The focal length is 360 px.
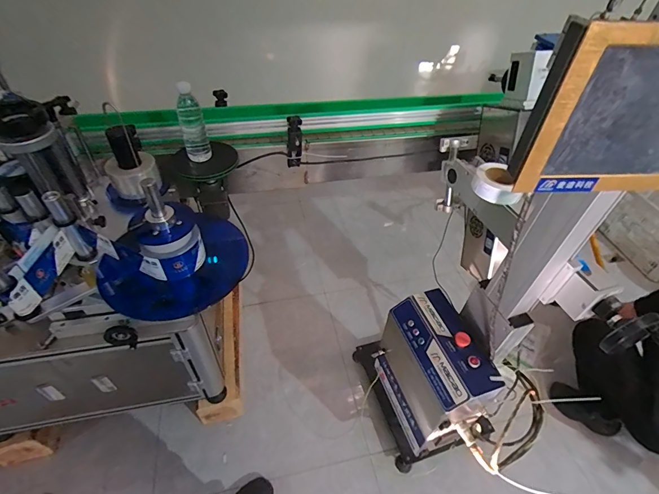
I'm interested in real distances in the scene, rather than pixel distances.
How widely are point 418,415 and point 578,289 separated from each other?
23.36 inches

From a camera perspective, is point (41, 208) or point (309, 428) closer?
point (41, 208)

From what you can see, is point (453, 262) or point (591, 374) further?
point (453, 262)

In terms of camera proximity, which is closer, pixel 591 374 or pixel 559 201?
pixel 559 201

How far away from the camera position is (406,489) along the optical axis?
4.451 ft

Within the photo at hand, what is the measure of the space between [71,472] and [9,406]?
0.435m

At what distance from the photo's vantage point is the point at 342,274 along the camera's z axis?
205.6 cm

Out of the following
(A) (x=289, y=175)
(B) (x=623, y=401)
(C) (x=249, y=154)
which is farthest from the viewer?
(B) (x=623, y=401)

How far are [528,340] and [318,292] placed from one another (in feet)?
3.639

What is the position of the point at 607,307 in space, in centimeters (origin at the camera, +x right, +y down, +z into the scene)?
(58.3, 12.6, 75.8)

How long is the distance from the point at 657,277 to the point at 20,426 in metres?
3.162

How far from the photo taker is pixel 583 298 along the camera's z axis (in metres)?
0.781

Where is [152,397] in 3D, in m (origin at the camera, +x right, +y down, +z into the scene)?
(-0.622, 0.530, 1.272)

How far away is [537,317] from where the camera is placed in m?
1.837

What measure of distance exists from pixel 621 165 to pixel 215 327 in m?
1.267

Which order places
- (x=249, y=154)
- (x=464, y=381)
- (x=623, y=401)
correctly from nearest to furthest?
(x=464, y=381)
(x=249, y=154)
(x=623, y=401)

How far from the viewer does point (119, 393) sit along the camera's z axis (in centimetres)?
120.4

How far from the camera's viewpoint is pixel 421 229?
2524mm

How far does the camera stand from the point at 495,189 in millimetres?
916

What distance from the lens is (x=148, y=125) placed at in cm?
102.1

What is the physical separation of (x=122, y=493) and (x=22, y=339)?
0.729 metres

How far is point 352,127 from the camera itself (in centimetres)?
121.8

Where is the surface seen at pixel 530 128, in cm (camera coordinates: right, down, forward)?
(26.0, -15.4, 46.8)
